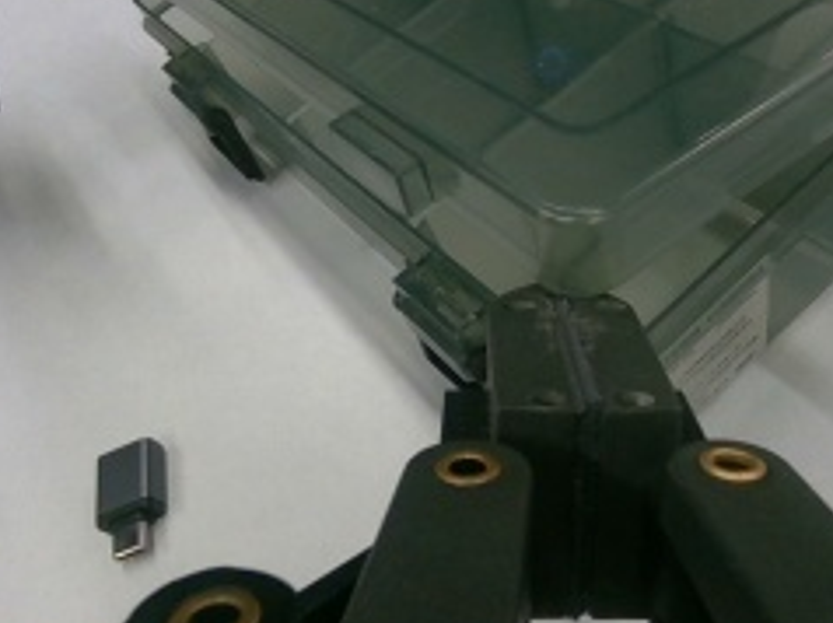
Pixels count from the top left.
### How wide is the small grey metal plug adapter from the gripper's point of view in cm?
1.5 cm

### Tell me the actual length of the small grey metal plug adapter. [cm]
2.5 cm

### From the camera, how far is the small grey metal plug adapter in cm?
17.1 cm

